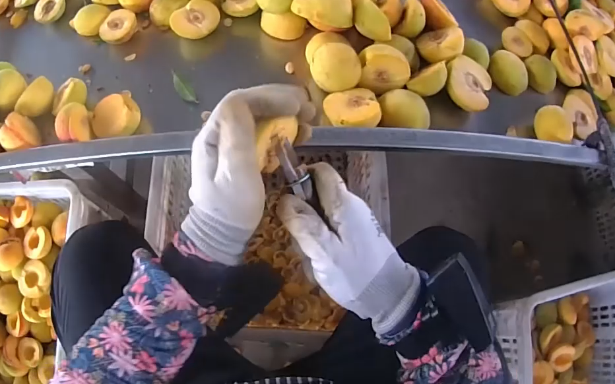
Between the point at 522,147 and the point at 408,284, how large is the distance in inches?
11.31

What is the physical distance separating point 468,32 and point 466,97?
0.168m

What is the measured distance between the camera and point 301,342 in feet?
2.530

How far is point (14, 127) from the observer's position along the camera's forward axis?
410 millimetres

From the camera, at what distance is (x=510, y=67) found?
51.4cm

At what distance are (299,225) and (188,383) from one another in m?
0.243

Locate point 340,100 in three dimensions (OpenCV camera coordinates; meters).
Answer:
(0.042, -0.105, 0.465)

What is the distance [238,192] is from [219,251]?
0.171ft

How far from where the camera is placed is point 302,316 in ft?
2.427

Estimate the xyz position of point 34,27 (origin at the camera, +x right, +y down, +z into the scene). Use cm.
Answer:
(-43.6, -30.4, 53.9)

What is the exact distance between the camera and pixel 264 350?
0.774 meters

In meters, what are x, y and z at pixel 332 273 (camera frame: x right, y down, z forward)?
(0.018, 0.057, 0.285)

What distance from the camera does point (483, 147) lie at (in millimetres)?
449

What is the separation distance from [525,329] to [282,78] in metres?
0.523

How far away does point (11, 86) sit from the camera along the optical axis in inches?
17.25

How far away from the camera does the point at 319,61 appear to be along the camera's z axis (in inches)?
18.52

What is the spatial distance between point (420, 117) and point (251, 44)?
0.267 meters

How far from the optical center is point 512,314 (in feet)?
2.010
